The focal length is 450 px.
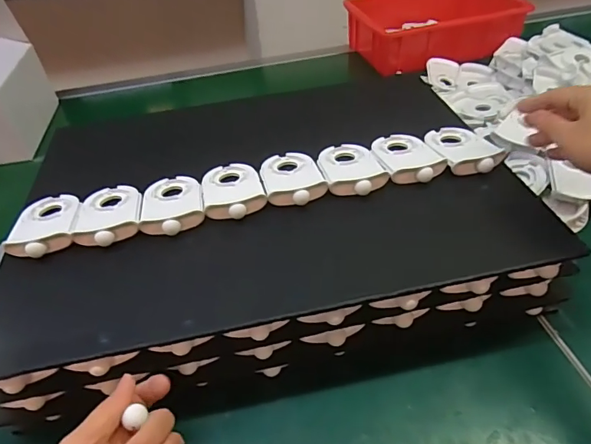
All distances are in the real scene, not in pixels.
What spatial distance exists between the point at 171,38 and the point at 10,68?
3.270ft

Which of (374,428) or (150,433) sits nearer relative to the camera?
(150,433)

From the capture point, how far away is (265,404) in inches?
14.63

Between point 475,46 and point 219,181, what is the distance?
2.039ft

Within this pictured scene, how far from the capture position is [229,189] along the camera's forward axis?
1.462ft

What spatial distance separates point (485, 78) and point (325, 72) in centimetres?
63.4

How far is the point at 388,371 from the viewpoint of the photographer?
1.278ft

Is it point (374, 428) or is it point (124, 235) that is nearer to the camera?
point (374, 428)

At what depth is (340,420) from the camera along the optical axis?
36.2cm

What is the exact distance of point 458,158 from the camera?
44.0 cm

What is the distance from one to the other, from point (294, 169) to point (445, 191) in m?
0.151

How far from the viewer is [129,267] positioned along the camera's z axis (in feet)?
1.280

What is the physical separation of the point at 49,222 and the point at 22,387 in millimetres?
163

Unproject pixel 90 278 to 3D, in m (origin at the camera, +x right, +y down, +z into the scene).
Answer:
(-0.175, 0.048, 0.382)

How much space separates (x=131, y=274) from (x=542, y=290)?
13.79 inches

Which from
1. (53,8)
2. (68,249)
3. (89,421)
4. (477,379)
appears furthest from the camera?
(53,8)

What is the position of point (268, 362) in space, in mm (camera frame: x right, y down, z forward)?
(-22, 115, 364)

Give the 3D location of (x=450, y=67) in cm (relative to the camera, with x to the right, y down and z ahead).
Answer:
(27.6, -27.5, 79.8)

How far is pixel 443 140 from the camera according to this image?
0.485 meters

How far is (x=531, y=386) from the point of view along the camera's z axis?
0.366 meters

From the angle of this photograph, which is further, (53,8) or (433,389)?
(53,8)

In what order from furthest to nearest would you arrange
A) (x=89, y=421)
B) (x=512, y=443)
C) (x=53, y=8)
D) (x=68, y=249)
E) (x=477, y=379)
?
(x=53, y=8), (x=68, y=249), (x=477, y=379), (x=512, y=443), (x=89, y=421)

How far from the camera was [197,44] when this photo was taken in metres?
1.685
